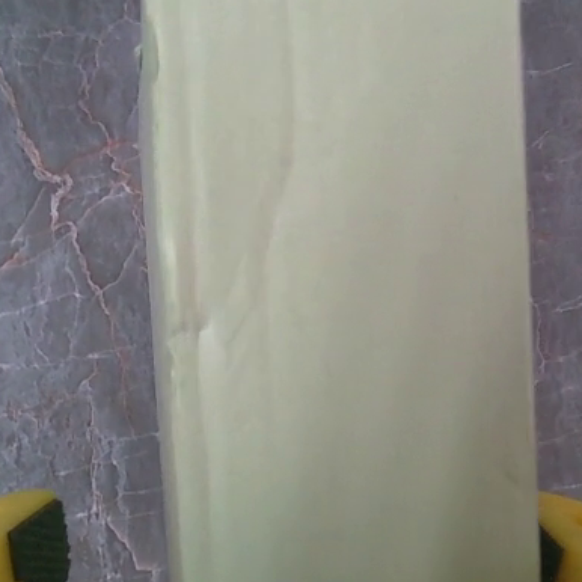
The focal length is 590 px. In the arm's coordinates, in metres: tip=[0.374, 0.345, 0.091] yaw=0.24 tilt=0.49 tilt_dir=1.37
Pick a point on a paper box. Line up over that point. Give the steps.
Paper box: at (341, 317)
Where the gripper would land: (281, 518)
Gap right in the image ≈ 0.000 m
Gap up in the image ≈ 0.034 m
Image right, in the arm's axes = (cos(yaw), sin(yaw)) = (cos(0.24), sin(0.24)) = (0.971, 0.238)
Image up, in the arm's axes = (-sin(yaw), cos(yaw)) = (-0.238, 0.971)
Move = gap right × image right + gap up × image up = 0.000 × (0.971, 0.238) + 0.034 × (-0.238, 0.971) = (-0.008, 0.033) m
Goal = tip + move = (0.374, 0.345) + (-0.008, 0.033) = (0.366, 0.378) m
Length of the move = √((-0.008)² + 0.033²) = 0.034 m
Already lined up (within 0.02 m)? 0.034 ≥ 0.02, so no
